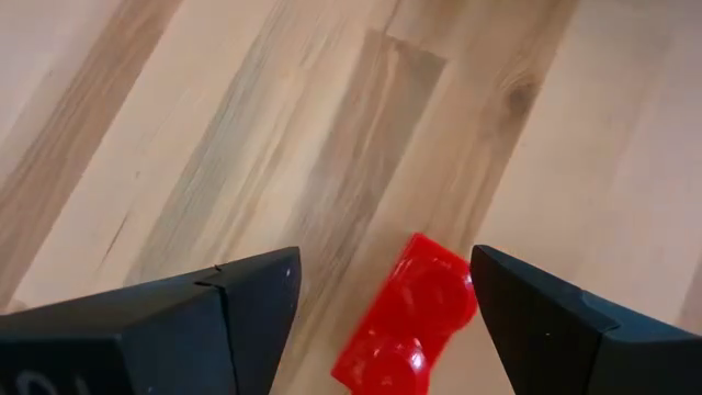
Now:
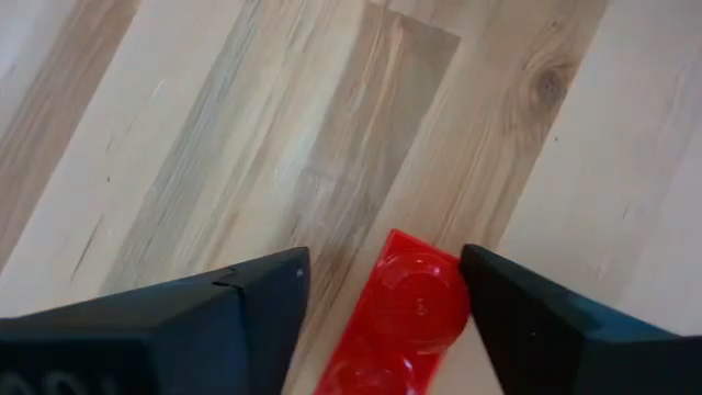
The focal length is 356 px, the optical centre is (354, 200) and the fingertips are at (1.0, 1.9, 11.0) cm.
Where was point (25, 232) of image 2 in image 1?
[58, 219]
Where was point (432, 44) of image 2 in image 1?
[423, 65]
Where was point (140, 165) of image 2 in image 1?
[168, 161]
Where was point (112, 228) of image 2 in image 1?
[141, 217]
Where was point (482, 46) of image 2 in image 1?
[463, 67]
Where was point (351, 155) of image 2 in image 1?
[355, 155]
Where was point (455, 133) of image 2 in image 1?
[443, 138]
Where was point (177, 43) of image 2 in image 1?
[202, 57]
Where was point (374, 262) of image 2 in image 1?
[374, 246]
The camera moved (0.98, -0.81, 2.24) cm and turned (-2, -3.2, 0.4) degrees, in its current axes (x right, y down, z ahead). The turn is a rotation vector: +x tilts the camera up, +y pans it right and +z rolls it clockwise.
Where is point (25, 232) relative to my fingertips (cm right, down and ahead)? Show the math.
Match in image 1: (58, 219)
Lens distortion: small
With the camera's turn undone = (58, 219) rotated by (2, 3.2, -0.4) degrees = (91, 208)
Disparity in x = 91 - 25 = 66 px
Pixels from centre = 91 - 354 = -263 px
Depth = (focal length * move right - pixels from centre * move ahead) / disparity = (356 * 0.98 - (-263) * 2.24) / 66 = (348.88 - (-589.12)) / 66 = 938 / 66 = 14.2 cm
Right of the camera ≈ -13.3 cm
Down from the camera ≈ 1.3 cm
From the fingertips = (right, down, depth) - fingertips = (-13.3, 1.3, 14.2) - (1.0, 1.9, 11.0) = (-14.3, -0.6, 3.2) cm
Is that point where the fingertips would close? no
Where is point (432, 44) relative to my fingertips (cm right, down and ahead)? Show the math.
Match in image 1: (423, 65)
Lens distortion: small
With the camera's turn undone = (423, 65) rotated by (2, 3.2, -0.4) degrees = (444, 48)
Disparity in x = 444 - 432 = 12 px
Pixels from centre = 444 - 354 = 90 px
Depth = (focal length * move right - pixels from centre * move ahead) / disparity = (356 * 0.98 - 90 * 2.24) / 12 = (348.88 - 201.6) / 12 = 147.28 / 12 = 12.3 cm
Right of the camera = (x - centre x) * depth / focal length = (432 - 354) * 12.3 / 356 = 2.7 cm
Down from the camera = (y - centre y) * depth / focal length = (44 - 200) * 12.3 / 356 = -5.4 cm
From the fingertips = (right, down, depth) - fingertips = (2.7, -5.4, 12.3) - (1.0, 1.9, 11.0) = (1.7, -7.3, 1.3) cm
Is that point where the fingertips would close? no
